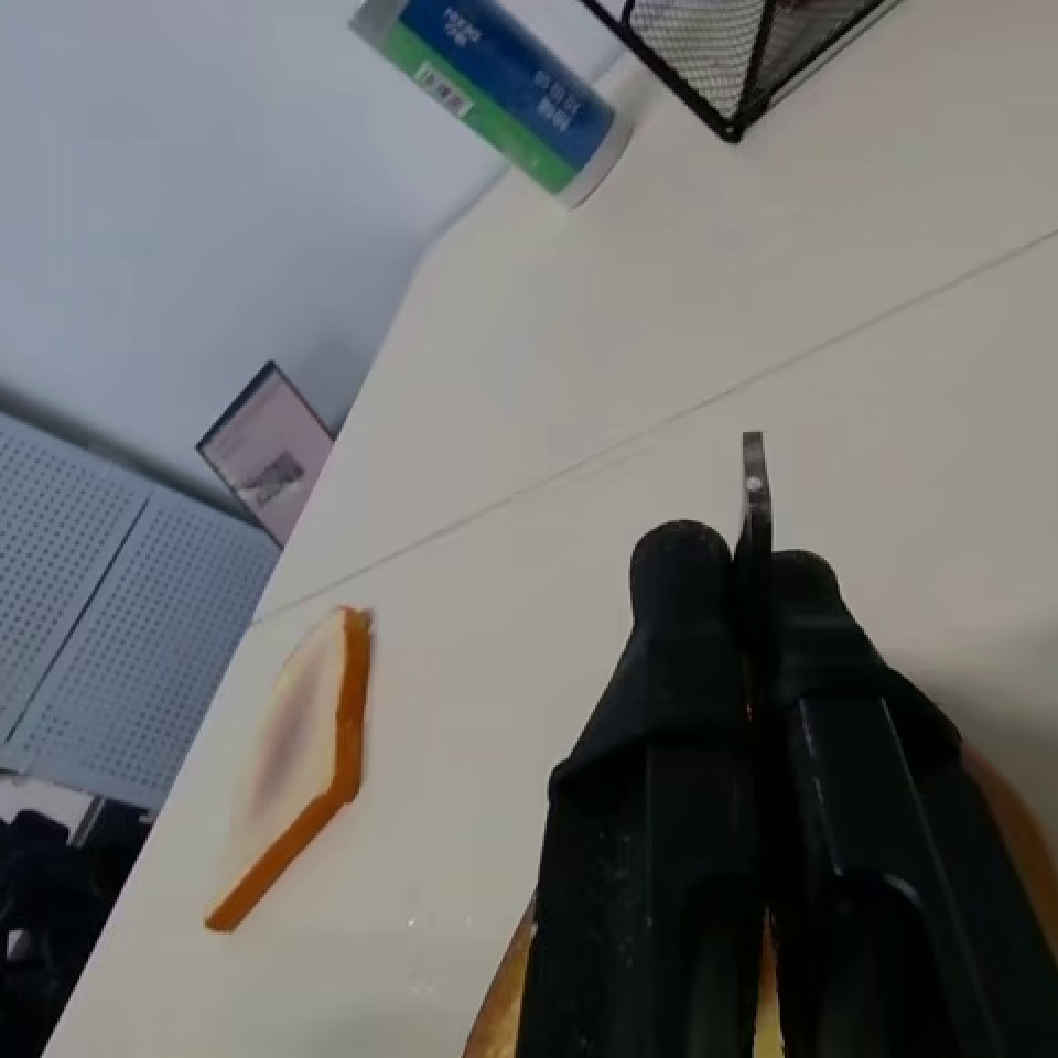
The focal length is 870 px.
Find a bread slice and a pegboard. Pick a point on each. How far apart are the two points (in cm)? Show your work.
Bread slice: pixel (303, 776), depth ≈ 37.1 cm
Pegboard: pixel (42, 512), depth ≈ 126.8 cm
Difference in the image plane ≈ 75.0 cm
Depth difference = 126.8 - 37.1 = 89.7 cm
Straight-line distance = sqrt(difference in the image plane^2 + depth difference^2) = sqrt(75.0^2 + 89.7^2) = 116.9 cm
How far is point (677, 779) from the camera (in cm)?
6.1
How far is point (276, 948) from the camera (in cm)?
33.9
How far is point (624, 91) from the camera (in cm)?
55.0
